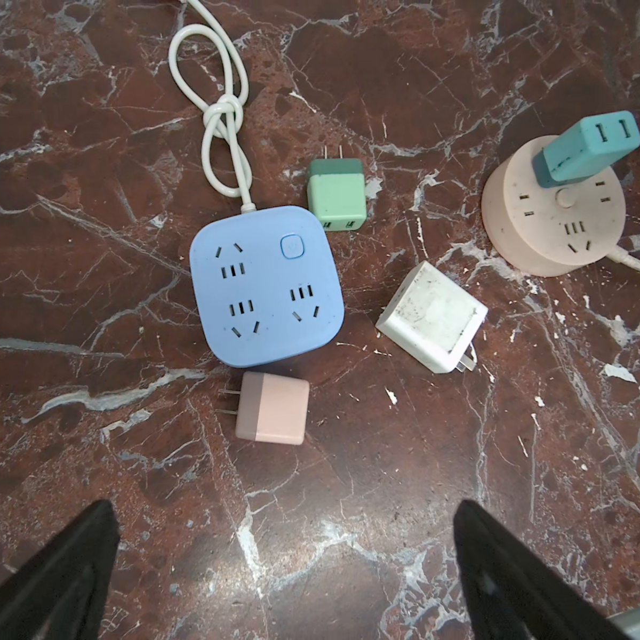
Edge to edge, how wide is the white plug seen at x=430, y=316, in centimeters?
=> My estimate is 6.1 centimeters.
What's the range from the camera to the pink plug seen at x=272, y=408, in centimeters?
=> About 23.8 centimeters from the camera.
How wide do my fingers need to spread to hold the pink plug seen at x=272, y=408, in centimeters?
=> Looks like 4.6 centimeters.
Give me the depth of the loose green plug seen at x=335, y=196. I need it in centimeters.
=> 26.6 centimeters, roughly.
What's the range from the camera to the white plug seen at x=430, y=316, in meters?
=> That's 0.251 meters.
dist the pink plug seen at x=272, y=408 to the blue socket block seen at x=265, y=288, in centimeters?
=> Straight line: 7.5 centimeters.
